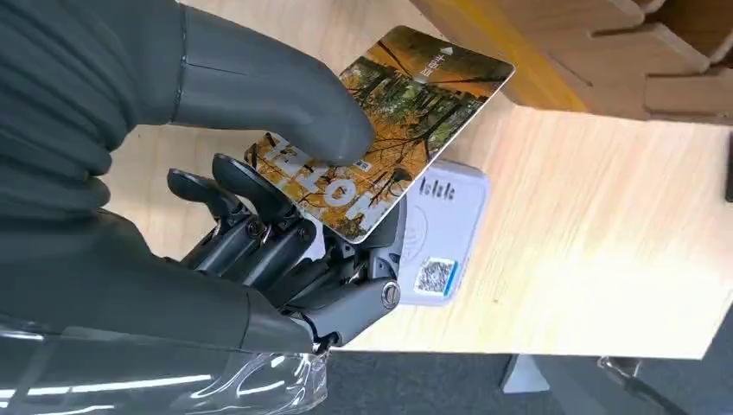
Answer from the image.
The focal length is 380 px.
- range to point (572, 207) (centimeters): 28.3
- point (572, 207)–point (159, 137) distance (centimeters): 27.9
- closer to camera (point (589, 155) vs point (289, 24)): point (289, 24)
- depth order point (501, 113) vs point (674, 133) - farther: point (674, 133)
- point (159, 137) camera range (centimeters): 18.0
